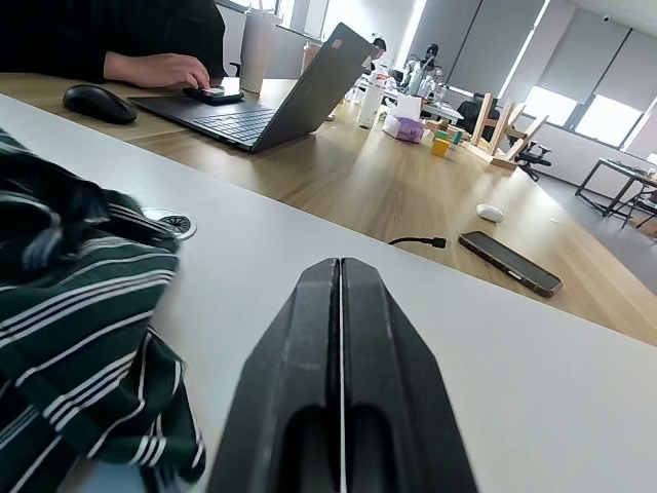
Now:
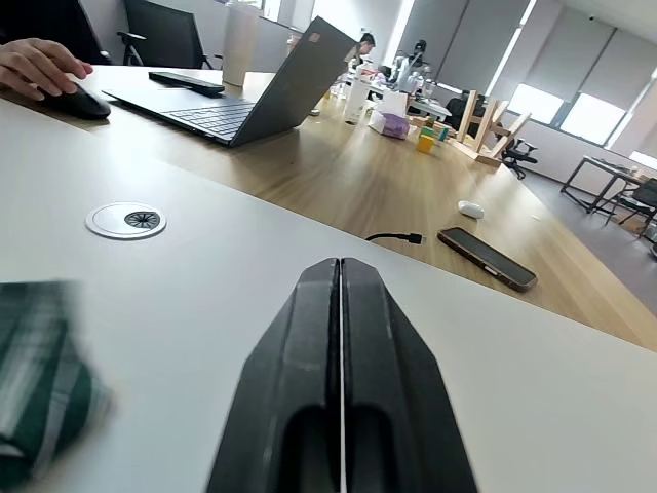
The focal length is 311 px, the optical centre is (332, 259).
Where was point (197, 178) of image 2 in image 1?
[223, 183]
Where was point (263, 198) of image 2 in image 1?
[284, 202]
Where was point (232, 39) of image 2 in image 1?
[249, 47]
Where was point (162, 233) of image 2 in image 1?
[193, 237]
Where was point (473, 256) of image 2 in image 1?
[496, 260]
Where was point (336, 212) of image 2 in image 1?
[357, 215]
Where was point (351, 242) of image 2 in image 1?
[374, 246]
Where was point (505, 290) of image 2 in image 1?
[529, 294]
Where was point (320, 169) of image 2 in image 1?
[339, 174]
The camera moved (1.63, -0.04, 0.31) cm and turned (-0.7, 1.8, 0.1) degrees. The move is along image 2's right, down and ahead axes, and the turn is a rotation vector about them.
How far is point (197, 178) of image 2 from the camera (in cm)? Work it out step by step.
Match in image 1: (223, 183)
Lens distortion: small
With the camera's turn undone = (223, 183) rotated by (0.7, -1.8, -0.1) degrees = (211, 178)
Parallax in x = 211 - 197 = 14 px
Pixels from centre = 211 - 332 = -121 px
Depth = (focal length × move right - pixels from centre × move ahead) / parallax = (311 × 1.63 - (-121) × 0.31) / 14 = (506.93 - (-37.51)) / 14 = 544.44 / 14 = 38.9 cm
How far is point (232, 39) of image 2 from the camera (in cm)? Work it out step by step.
Match in image 1: (249, 47)
Lens distortion: small
With the camera's turn undone = (249, 47) rotated by (0.7, -1.8, -0.1) degrees = (237, 40)
Parallax in x = 237 - 232 = 5 px, too small to triangulate
Depth by eye ≈ 93.0 cm
